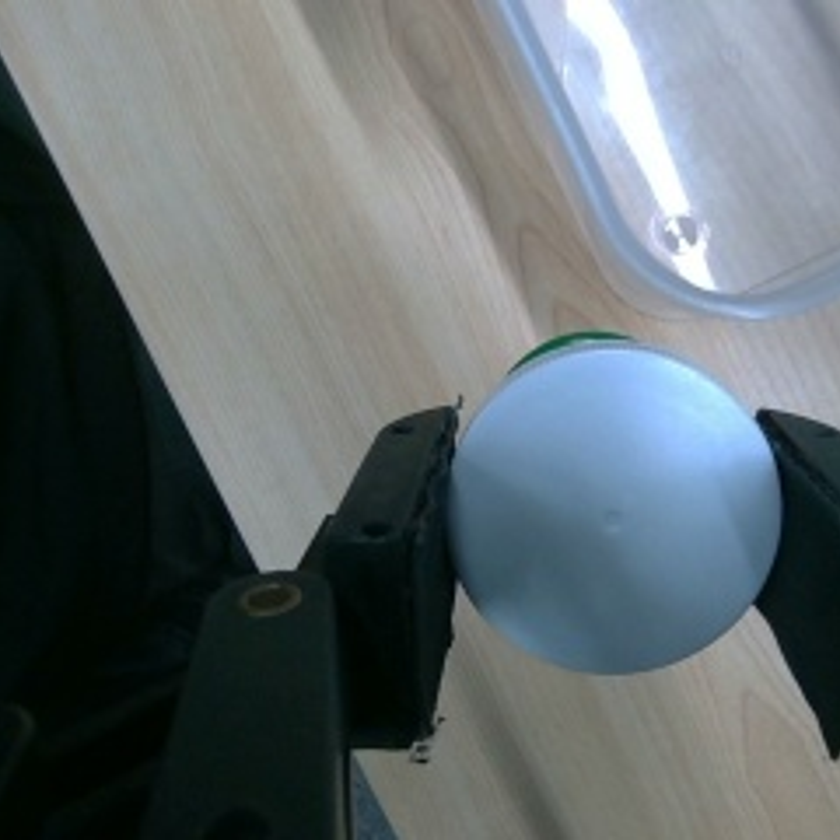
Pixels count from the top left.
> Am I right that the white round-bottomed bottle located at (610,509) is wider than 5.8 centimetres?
no
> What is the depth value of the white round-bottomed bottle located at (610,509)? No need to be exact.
9 centimetres
